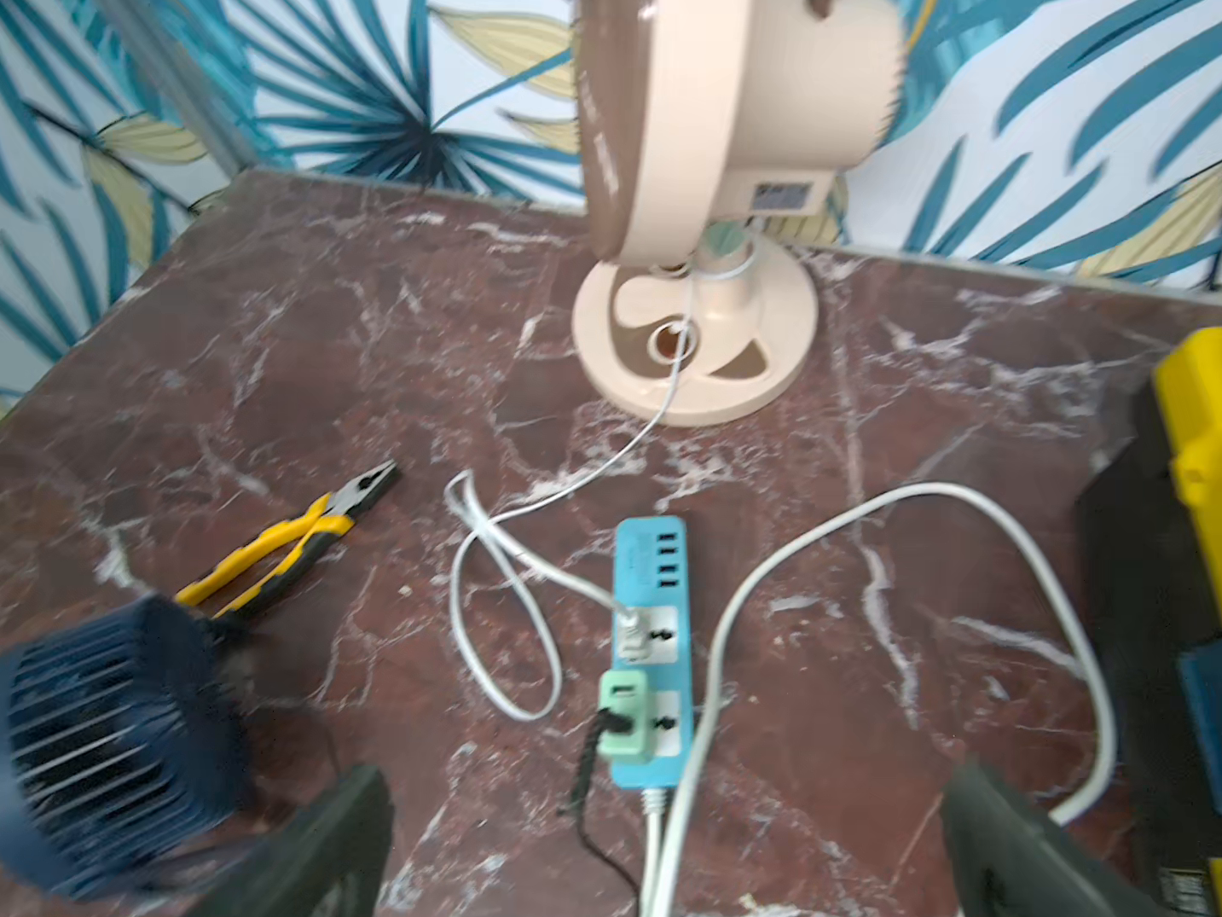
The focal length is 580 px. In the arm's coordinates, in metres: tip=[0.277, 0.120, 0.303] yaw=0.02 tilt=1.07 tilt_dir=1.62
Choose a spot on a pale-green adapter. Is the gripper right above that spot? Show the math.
Pale-green adapter: at (626, 704)
Spot straight below the gripper: (692, 863)
Gap right in the picture ~ -0.033 m
Gap up in the picture ~ 0.065 m
Picture right, in the arm's axes = (cos(yaw), sin(yaw)) = (cos(0.02), sin(0.02)) = (1.000, 0.020)
Picture up, in the arm's axes = (-sin(yaw), cos(yaw)) = (-0.020, 1.000)
Move = gap right * picture right + gap up * picture up = -0.033 * (1.000, 0.020) + 0.065 * (-0.020, 1.000) = (-0.034, 0.064) m
New position = tip + move = (0.277, 0.120) + (-0.034, 0.064) = (0.243, 0.184) m
Distance to move = sqrt((-0.034)**2 + 0.064**2) = 0.072 m
Lined up (within 0.02 m)? 0.072 >= 0.02, so no
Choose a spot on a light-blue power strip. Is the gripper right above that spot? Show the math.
Light-blue power strip: at (663, 654)
Spot straight below the gripper: (692, 863)
Gap right in the picture ~ -0.016 m
Gap up in the picture ~ 0.102 m
Picture right, in the arm's axes = (cos(yaw), sin(yaw)) = (cos(0.02), sin(0.02)) = (1.000, 0.020)
Picture up, in the arm's axes = (-sin(yaw), cos(yaw)) = (-0.020, 1.000)
Move = gap right * picture right + gap up * picture up = -0.016 * (1.000, 0.020) + 0.102 * (-0.020, 1.000) = (-0.018, 0.102) m
New position = tip + move = (0.277, 0.120) + (-0.018, 0.102) = (0.259, 0.222) m
Distance to move = sqrt((-0.018)**2 + 0.102**2) = 0.104 m
Lined up (within 0.02 m)? 0.104 >= 0.02, so no
